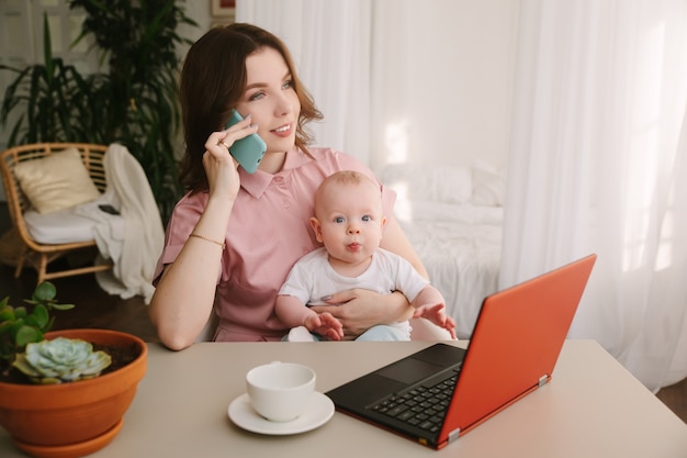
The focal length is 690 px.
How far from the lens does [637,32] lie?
106 inches

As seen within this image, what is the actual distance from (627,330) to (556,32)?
1264 millimetres

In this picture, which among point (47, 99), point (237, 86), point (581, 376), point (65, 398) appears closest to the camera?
point (65, 398)

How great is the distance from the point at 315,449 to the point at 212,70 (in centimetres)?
99

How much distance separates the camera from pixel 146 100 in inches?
199

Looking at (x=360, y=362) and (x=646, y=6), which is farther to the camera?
(x=646, y=6)

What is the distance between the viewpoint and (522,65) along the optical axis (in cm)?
274

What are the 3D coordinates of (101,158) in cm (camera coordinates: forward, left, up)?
(500, 176, 51)

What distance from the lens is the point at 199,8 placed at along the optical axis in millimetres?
5465

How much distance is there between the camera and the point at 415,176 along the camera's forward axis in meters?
4.43

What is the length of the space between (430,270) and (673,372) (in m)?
1.10

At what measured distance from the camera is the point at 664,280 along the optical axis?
2834 millimetres

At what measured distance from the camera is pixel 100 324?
3.65 meters

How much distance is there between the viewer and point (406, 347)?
4.02 ft

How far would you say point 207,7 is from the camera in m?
5.46

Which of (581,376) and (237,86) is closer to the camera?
(581,376)

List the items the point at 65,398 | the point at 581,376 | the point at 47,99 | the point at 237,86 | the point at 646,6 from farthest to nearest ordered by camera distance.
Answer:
the point at 47,99 > the point at 646,6 > the point at 237,86 > the point at 581,376 > the point at 65,398

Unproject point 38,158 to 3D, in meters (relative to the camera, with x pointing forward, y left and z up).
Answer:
(4.66, 2.07, 0.48)

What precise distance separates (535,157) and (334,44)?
995 mm

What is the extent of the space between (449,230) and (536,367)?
2.74m

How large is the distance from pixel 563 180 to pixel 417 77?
243 centimetres

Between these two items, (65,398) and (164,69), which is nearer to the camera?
(65,398)

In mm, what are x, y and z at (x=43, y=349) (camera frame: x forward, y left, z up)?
(781, 341, -137)
